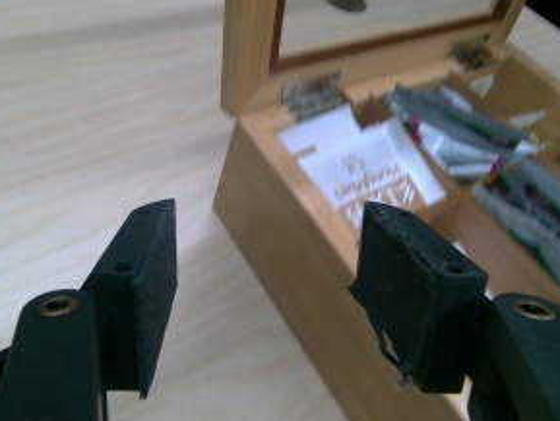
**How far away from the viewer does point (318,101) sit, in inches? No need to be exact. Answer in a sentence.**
The distance between the lens and point (318,101) is 9 inches.

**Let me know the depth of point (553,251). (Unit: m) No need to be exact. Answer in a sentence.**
In camera coordinates, point (553,251) has a depth of 0.20 metres.

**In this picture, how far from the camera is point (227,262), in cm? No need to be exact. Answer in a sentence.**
From the lens, point (227,262) is about 23 centimetres away.

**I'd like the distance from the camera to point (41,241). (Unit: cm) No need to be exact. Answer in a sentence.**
From the viewpoint of this photo, point (41,241) is 21 centimetres away.

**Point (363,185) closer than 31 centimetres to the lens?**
Yes.

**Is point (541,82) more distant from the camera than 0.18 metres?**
Yes.

